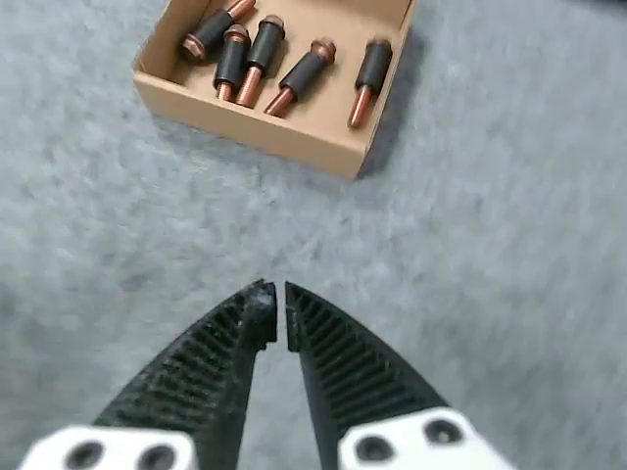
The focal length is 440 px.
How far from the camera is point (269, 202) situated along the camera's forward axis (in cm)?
28.6

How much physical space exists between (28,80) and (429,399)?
1.054ft

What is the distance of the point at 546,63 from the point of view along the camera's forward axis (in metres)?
0.340

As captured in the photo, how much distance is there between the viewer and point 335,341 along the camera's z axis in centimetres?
10.9

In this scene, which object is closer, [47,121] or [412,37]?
[47,121]

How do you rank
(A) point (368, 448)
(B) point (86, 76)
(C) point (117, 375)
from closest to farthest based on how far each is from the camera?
(A) point (368, 448) < (C) point (117, 375) < (B) point (86, 76)

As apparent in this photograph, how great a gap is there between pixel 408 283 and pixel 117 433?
0.224 metres

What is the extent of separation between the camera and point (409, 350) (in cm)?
26.6

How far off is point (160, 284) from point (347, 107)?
0.565ft

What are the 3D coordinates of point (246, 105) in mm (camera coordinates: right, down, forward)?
(-42, -83, 300)

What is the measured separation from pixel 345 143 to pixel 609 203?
0.197 metres

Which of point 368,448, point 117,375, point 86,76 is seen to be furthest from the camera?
point 86,76

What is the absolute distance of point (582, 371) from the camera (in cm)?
27.5

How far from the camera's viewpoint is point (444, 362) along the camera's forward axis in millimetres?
266

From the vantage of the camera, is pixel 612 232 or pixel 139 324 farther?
pixel 612 232

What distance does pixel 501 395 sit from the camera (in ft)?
0.868

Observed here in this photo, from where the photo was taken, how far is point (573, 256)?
0.297 metres

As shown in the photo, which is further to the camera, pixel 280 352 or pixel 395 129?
pixel 395 129

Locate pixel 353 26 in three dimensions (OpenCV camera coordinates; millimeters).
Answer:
(34, -152, 338)

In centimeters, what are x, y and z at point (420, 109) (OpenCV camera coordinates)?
(8.1, -8.5, 32.0)

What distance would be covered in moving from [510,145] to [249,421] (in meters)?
0.252

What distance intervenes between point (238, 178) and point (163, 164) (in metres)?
0.049

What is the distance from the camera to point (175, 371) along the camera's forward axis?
0.311 feet
